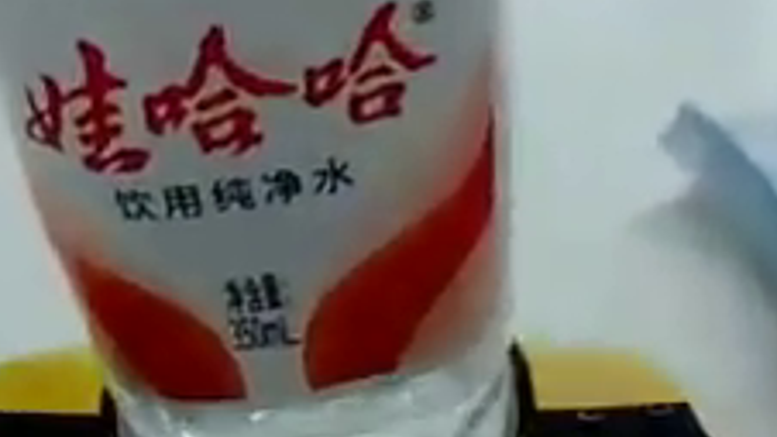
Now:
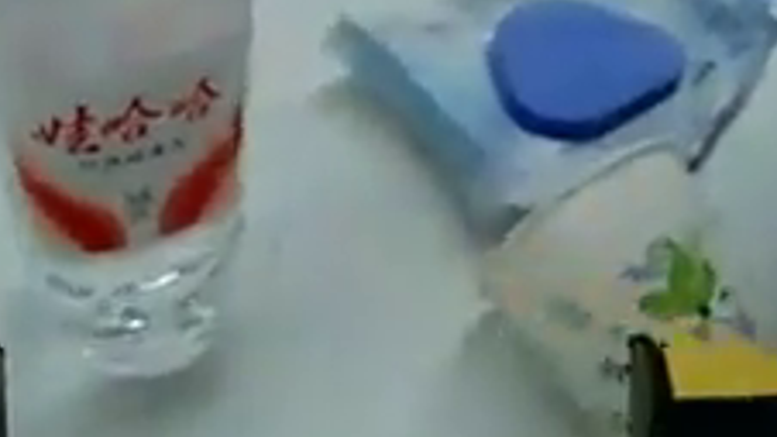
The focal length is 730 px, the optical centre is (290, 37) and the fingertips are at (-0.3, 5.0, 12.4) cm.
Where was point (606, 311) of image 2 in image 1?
out of view
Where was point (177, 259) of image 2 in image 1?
[369, 433]
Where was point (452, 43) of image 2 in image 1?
out of view
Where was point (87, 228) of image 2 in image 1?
[159, 352]
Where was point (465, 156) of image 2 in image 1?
out of view
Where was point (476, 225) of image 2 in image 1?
out of view
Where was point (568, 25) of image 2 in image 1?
out of view
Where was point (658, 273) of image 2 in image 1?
out of view
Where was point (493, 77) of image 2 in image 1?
out of view
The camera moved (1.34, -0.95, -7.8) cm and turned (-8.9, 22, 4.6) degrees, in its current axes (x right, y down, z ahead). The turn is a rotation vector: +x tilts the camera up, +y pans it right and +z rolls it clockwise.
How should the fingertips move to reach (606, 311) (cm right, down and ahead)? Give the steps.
Match in image 1: out of view, so can't triangulate
Depth by eye ~ 15.3 cm
Right of the camera ~ 7.5 cm
Down from the camera ~ 6.5 cm
From the fingertips = (right, down, depth) - fingertips = (7.5, 6.5, 15.3) - (-0.3, 5.0, 12.4) = (7.8, 1.5, 2.9) cm
Between the fingers? no
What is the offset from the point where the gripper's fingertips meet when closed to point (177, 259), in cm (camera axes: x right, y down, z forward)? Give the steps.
Match in image 1: (369, 433)
Lens distortion: too large to triangulate
Depth by eye ~ 15.2 cm
Right of the camera ~ -2.5 cm
Down from the camera ~ 4.8 cm
From the fingertips = (right, down, depth) - fingertips = (-2.5, 4.8, 15.2) - (-0.3, 5.0, 12.4) = (-2.2, -0.2, 2.8) cm
Between the fingers? no
